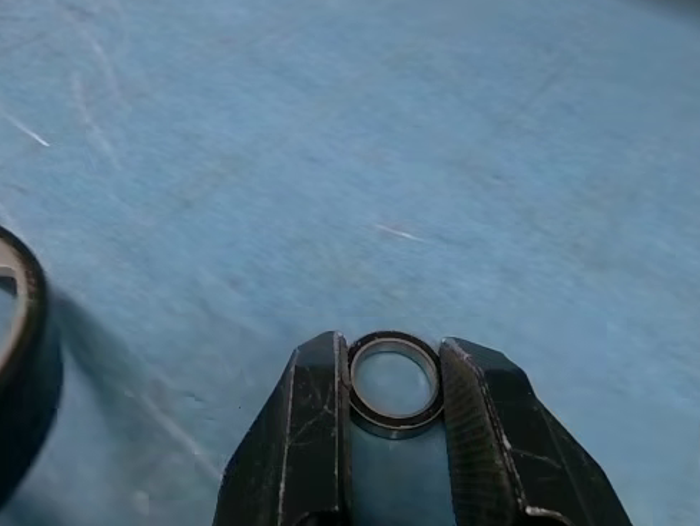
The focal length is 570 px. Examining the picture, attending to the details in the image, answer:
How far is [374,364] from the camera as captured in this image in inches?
4.30

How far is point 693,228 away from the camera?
151mm

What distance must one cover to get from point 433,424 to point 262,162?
7.9 centimetres

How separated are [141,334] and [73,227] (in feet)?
0.11

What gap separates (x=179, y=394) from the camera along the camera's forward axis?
0.324 ft

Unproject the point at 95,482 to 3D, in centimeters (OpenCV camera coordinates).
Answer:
(-4.1, 3.5, 8.6)

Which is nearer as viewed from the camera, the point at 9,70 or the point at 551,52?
the point at 9,70

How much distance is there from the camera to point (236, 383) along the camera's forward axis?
0.334 ft

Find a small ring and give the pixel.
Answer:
(394, 383)

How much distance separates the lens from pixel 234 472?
0.07 m

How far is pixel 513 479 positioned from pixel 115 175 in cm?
11.1

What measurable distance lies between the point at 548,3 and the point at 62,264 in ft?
0.69

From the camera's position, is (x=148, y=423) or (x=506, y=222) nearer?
(x=148, y=423)

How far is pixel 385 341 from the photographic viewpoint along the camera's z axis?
11.2 cm

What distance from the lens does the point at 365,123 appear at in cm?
16.2

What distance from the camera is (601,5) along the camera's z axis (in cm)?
24.0

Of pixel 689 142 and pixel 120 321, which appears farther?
pixel 689 142

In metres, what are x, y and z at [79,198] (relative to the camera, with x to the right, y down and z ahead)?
(-0.061, -0.014, 0.126)
